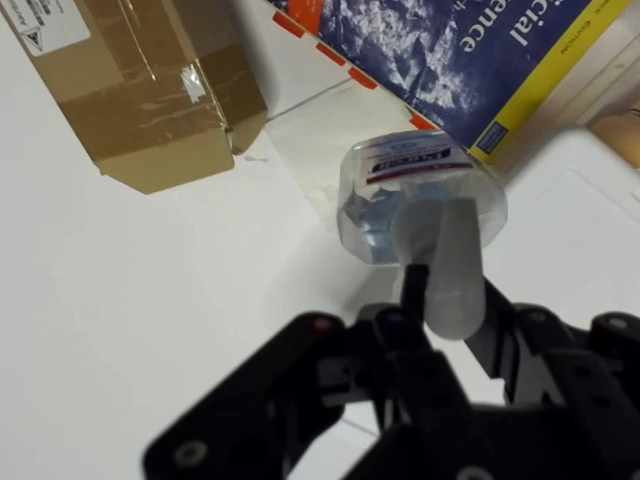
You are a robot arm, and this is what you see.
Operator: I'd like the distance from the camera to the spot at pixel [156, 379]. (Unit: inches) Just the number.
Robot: 23.3
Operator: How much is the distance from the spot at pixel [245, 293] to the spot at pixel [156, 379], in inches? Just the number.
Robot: 6.7
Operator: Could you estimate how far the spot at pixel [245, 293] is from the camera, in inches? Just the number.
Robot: 20.7
